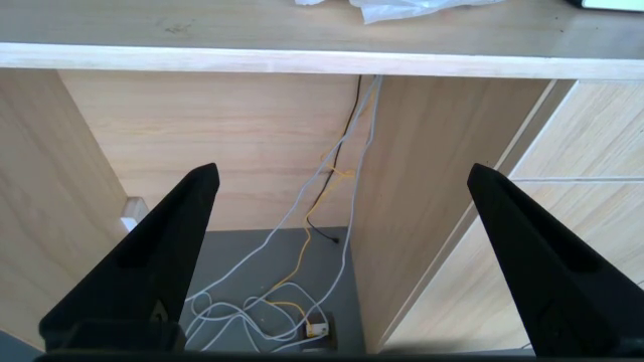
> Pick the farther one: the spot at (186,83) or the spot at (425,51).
the spot at (186,83)
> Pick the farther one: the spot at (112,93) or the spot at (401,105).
the spot at (112,93)
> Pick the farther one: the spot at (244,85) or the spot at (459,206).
the spot at (244,85)
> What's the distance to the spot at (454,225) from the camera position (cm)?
approx. 48.5 cm
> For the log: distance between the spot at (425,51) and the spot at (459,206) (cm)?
approx. 26.3 cm
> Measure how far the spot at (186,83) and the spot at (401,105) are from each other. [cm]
approx. 49.5 cm
